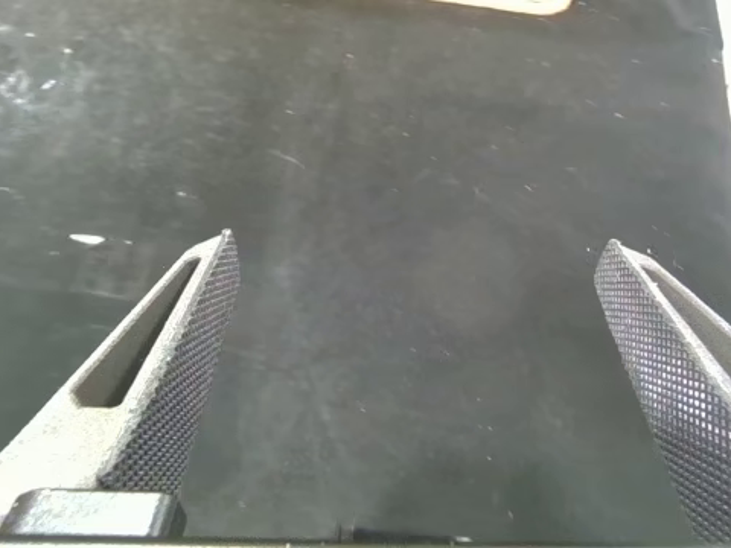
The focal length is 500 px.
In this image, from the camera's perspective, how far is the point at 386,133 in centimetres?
39.7

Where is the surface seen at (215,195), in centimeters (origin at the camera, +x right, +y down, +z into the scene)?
(-11.3, -5.9, 37.9)

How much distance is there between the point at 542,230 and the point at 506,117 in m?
0.103

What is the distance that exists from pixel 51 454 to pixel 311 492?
0.843ft

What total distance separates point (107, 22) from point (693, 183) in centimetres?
50.8

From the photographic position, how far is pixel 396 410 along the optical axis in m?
0.324

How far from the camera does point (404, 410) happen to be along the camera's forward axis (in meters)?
0.324

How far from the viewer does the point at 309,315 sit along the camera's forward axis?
34.6 centimetres

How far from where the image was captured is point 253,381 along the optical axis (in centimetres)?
33.2

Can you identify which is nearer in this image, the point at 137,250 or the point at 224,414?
the point at 224,414

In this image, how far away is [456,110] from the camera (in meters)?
0.404

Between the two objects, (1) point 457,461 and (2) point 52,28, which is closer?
(1) point 457,461

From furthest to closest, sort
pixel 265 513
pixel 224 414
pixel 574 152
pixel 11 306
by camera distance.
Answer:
1. pixel 574 152
2. pixel 11 306
3. pixel 224 414
4. pixel 265 513

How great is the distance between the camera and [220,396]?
328mm

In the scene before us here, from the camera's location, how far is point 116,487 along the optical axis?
75mm

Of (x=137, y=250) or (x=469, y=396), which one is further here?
(x=137, y=250)

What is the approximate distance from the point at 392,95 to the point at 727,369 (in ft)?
1.188

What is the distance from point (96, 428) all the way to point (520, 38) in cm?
45.6

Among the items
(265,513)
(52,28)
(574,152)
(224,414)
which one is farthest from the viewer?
(52,28)

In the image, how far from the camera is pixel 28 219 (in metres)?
0.372

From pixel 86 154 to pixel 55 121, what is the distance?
43 millimetres

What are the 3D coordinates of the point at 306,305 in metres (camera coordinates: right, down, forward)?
(-0.041, 0.022, 0.349)

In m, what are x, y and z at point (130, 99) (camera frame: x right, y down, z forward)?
(-0.192, -0.142, 0.409)
